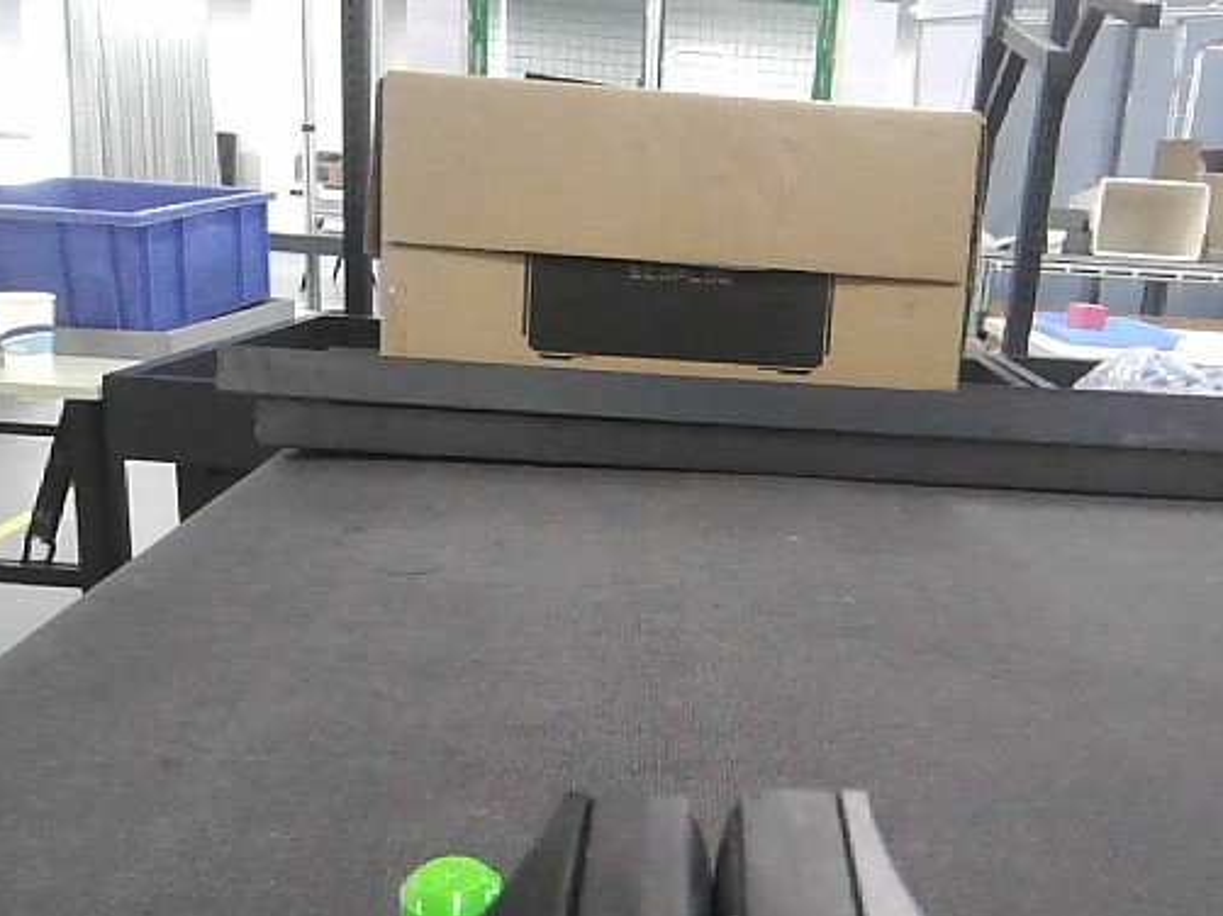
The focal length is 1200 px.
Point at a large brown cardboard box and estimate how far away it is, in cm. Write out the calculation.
Pixel: (668, 230)
Edges: (376, 212), (969, 251)
Apparent size = √((969 − 376)² + (251 − 212)²) = 594 px
Actual size ≈ 45.2 cm
Distance = focal length × actual size ÷ apparent size = 1200 × 45.2 ÷ 594 = 91.3 cm
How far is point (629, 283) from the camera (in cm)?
92.3
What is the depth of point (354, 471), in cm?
89.7
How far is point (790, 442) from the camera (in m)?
0.937
